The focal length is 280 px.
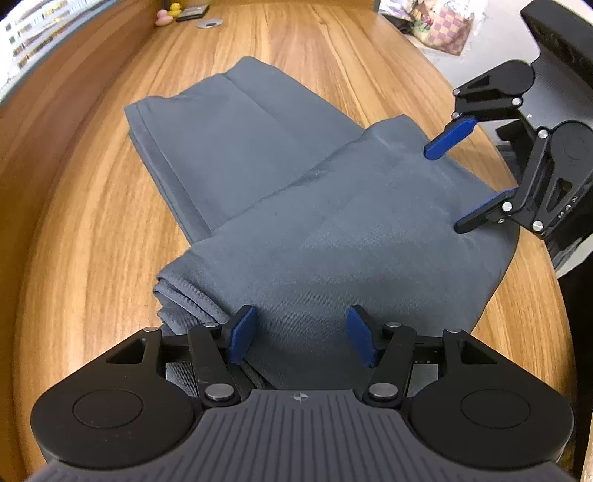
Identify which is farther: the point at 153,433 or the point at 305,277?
the point at 305,277

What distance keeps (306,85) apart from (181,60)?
243mm

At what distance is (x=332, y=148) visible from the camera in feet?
0.81

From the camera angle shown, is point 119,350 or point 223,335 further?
point 223,335

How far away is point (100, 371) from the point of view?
57 mm

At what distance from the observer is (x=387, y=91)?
1.055 feet

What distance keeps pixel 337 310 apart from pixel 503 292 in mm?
172

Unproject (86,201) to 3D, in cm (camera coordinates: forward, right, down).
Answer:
(22.3, -22.6, -5.0)

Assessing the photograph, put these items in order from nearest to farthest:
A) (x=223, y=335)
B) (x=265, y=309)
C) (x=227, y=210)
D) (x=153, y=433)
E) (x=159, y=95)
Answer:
(x=153, y=433)
(x=223, y=335)
(x=265, y=309)
(x=227, y=210)
(x=159, y=95)

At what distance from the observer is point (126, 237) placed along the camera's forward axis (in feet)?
0.67

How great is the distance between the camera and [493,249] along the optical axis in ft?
0.65

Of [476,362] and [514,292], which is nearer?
[476,362]

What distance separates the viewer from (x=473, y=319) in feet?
0.56

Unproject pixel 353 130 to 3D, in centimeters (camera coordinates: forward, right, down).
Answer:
(26.0, 5.4, -12.0)

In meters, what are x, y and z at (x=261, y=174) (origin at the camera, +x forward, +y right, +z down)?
(0.228, -0.034, -0.063)

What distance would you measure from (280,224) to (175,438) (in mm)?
148

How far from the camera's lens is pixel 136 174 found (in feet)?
0.78

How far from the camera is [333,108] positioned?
0.28 meters

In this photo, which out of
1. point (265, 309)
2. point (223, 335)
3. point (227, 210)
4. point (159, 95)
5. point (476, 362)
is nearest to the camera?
point (476, 362)

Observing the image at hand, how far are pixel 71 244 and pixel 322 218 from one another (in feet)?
0.78

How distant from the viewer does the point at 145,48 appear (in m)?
0.41

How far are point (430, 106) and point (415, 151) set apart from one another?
0.484ft

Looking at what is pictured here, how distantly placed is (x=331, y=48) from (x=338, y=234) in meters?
0.40
